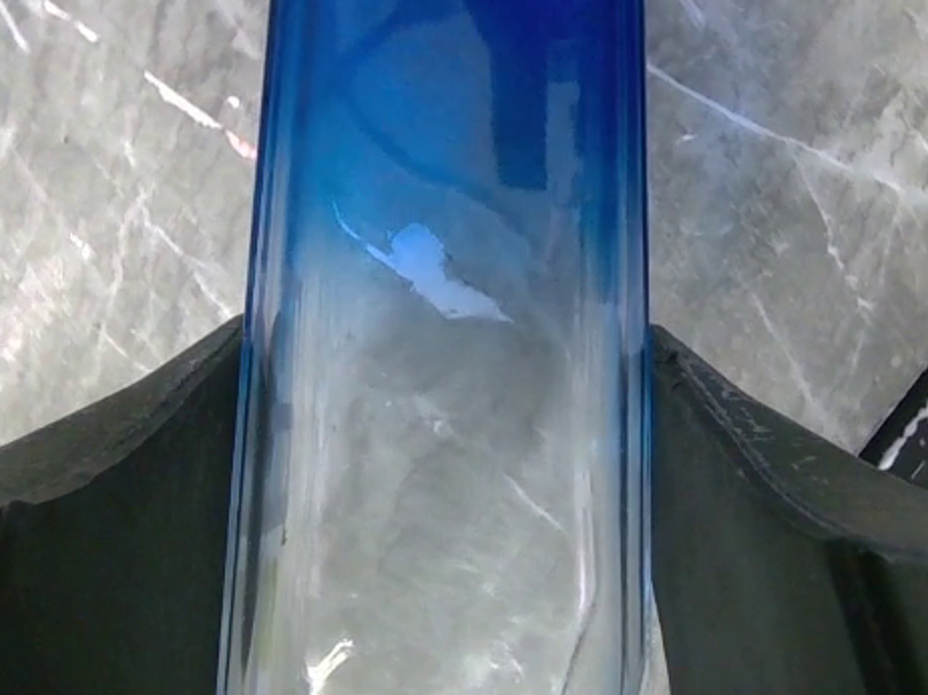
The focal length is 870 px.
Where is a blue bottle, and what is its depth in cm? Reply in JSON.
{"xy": [438, 543], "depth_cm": 11.7}
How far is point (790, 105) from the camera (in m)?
0.229
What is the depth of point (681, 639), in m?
0.111
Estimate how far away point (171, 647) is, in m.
0.100
